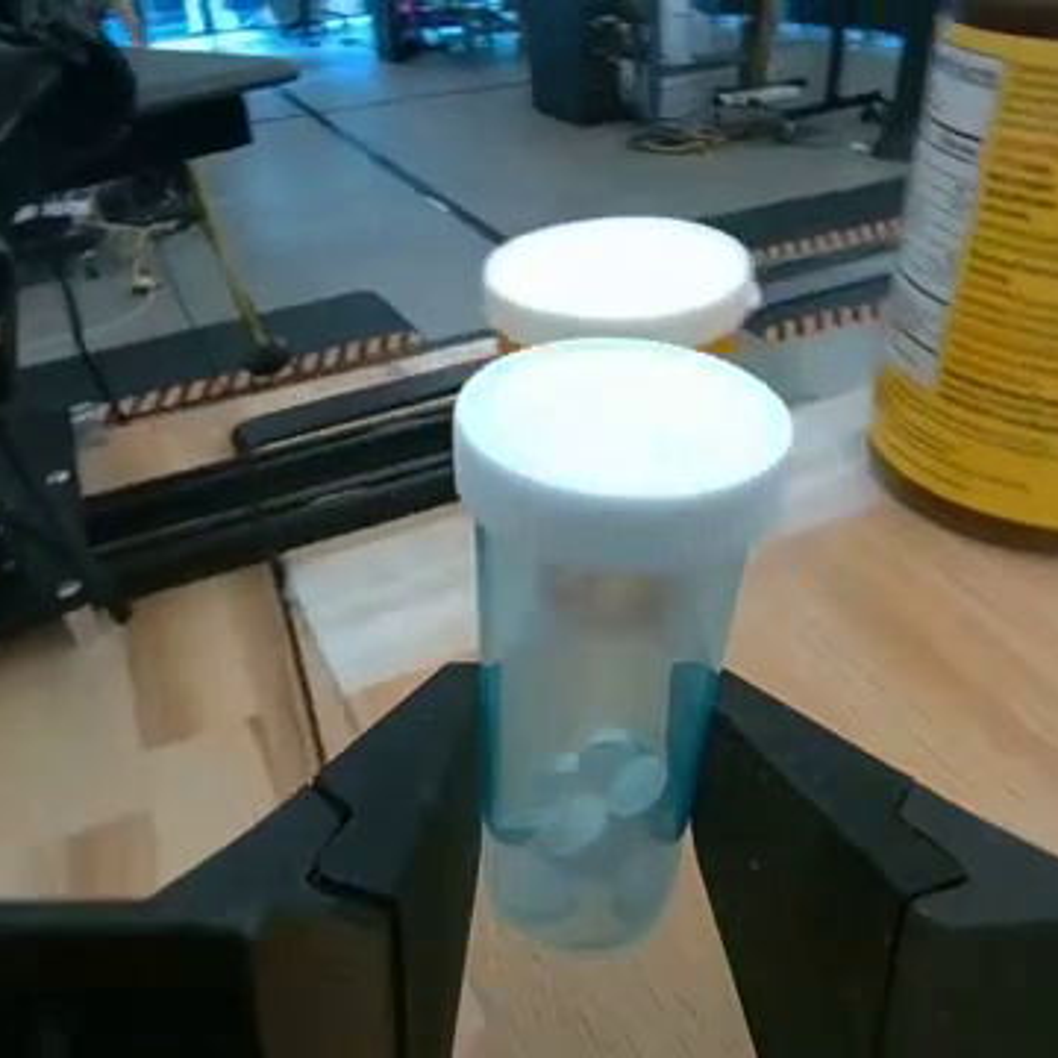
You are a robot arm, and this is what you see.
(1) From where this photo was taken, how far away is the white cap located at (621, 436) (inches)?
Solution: 3 inches from the camera.
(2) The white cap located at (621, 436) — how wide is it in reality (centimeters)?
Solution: Probably around 3 centimeters.
